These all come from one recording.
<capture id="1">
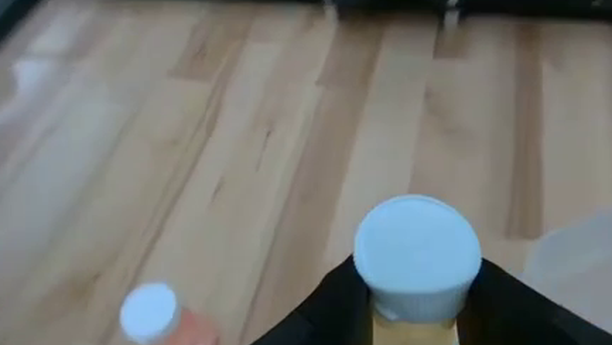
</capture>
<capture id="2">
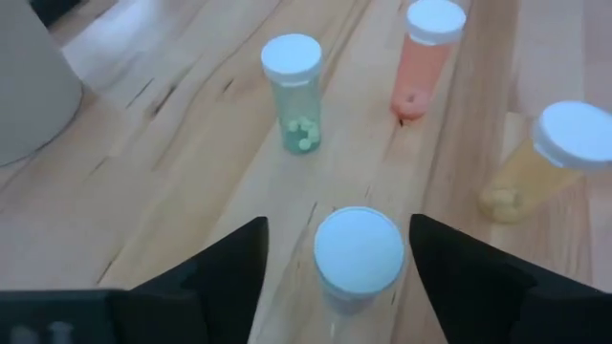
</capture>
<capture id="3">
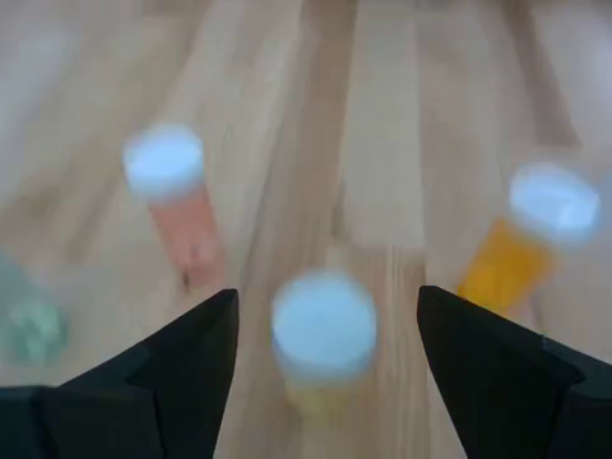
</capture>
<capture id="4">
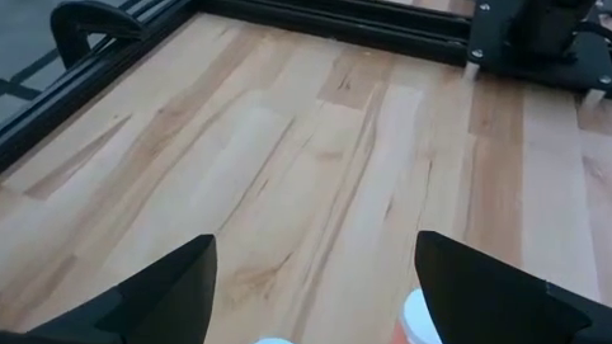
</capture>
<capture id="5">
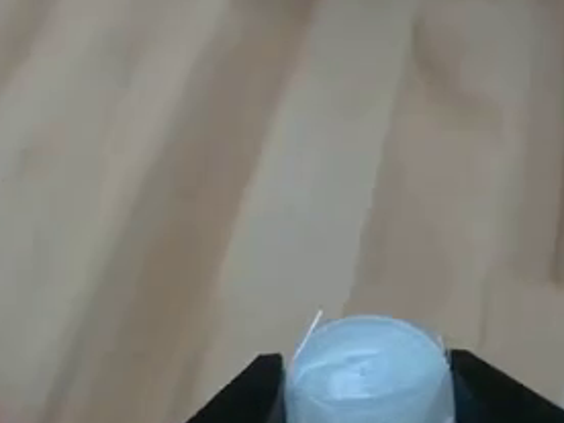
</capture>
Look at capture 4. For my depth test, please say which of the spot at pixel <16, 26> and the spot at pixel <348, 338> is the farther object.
The spot at pixel <16, 26> is the more distant one.
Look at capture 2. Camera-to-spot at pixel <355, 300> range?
Depth: 8.9 cm.
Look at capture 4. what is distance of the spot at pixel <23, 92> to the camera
159.0 cm or so.
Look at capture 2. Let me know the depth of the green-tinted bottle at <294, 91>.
Approximately 13.6 cm.
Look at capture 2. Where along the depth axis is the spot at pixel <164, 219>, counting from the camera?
About 16.5 cm.
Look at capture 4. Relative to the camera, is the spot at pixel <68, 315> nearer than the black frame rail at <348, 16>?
yes
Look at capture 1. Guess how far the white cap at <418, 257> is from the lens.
That's 8.7 cm.
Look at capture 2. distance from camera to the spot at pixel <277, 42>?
I'd estimate 13.6 cm.
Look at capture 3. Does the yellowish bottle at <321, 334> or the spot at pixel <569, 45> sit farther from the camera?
My answer is the spot at pixel <569, 45>.
